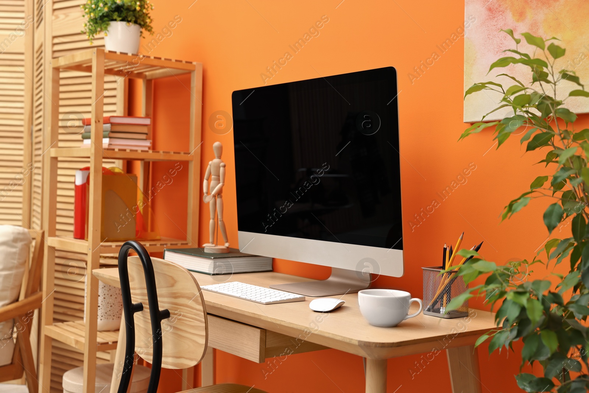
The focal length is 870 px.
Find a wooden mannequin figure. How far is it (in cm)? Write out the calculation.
Location: (215, 201)
Endpoints: (215, 142), (215, 253)
Size in pixels = 253 - 142 = 111 px
Actual size: about 31.4 cm
Distance = focal length * actual size / size in pixels = 870 * 31.4 / 111 = 246.1 cm
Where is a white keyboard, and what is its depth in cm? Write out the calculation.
Location: (254, 293)
Endpoints: (200, 287), (303, 300)
Size in pixels = sqrt((303 - 200)^2 + (300 - 287)^2) = 104 px
Actual size: about 24.1 cm
Distance = focal length * actual size / size in pixels = 870 * 24.1 / 104 = 201.6 cm
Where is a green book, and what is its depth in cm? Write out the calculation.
Location: (218, 261)
Endpoints: (163, 256), (271, 266)
Size in pixels = sqrt((271 - 163)^2 + (266 - 256)^2) = 108 px
Actual size: about 29.5 cm
Distance = focal length * actual size / size in pixels = 870 * 29.5 / 108 = 237.6 cm
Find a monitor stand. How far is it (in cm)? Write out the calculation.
Location: (330, 284)
Endpoints: (271, 287), (371, 279)
Size in pixels = sqrt((371 - 271)^2 + (287 - 279)^2) = 100 px
Actual size: about 24.5 cm
Distance = focal length * actual size / size in pixels = 870 * 24.5 / 100 = 213.2 cm
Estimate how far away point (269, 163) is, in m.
2.27
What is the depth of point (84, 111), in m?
3.02
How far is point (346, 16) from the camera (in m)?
2.26
